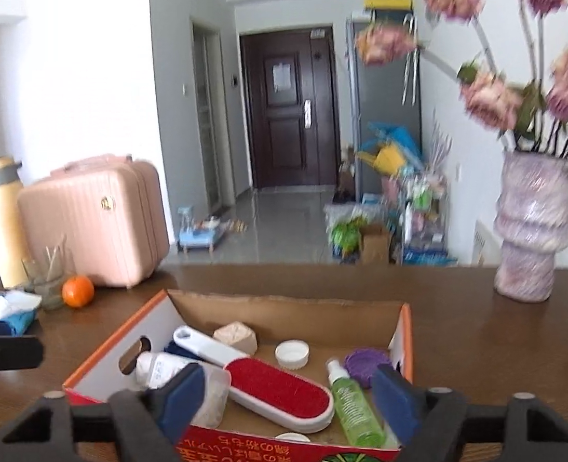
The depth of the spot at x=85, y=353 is 19.3 inches.
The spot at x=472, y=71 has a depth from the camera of 16.8 inches.
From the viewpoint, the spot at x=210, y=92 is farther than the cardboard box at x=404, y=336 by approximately 140.1 inches.
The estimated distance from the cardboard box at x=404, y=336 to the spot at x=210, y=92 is 157.8 inches.
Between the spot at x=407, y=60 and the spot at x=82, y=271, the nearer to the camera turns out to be the spot at x=82, y=271.
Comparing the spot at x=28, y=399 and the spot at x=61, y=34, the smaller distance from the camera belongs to the spot at x=28, y=399.
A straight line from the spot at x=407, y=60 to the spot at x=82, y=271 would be 110.3 inches long.
